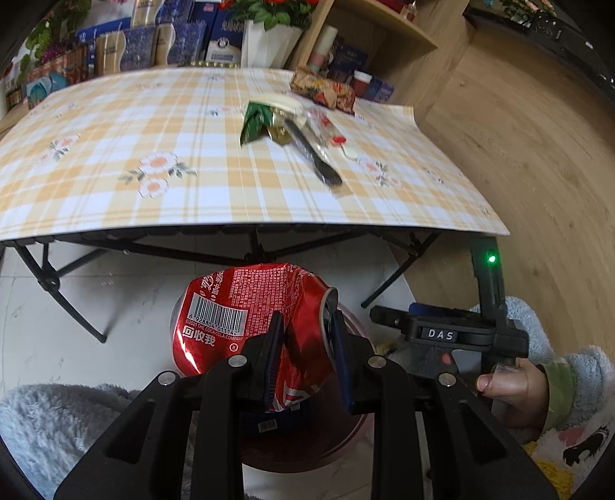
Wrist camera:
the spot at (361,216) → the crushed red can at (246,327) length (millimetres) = 155
